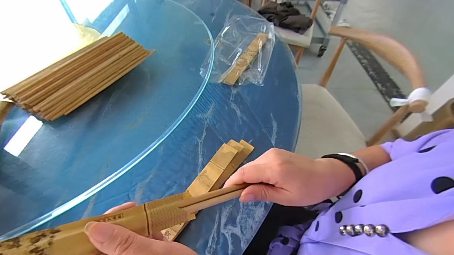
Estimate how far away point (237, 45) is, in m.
0.54
